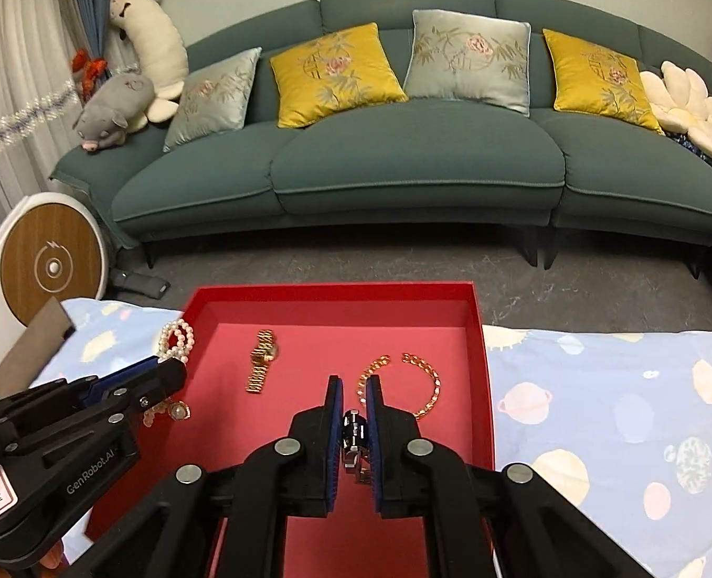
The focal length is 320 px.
Depth reading at the red tray located at (332, 291)? Round it. -> approximately 10 inches
distance the gold watch located at (262, 361) and the blue cloth located at (616, 406)
Round it. -> approximately 11 inches
Out of the blue cloth located at (616, 406) and the surface at (276, 57), which one is the farther away? -> the surface at (276, 57)
How far from the camera would you say the gold watch located at (262, 361) is? Round it. -> approximately 10 inches
Give me the depth of the surface at (182, 459). Round it. -> approximately 8 inches
Which lies at a shorter distance from the camera: the surface at (598, 260) or the surface at (229, 88)? -> the surface at (598, 260)
What is the Euclidean distance between the surface at (229, 88) and the red tray located at (332, 291)? Round it. -> approximately 44 inches
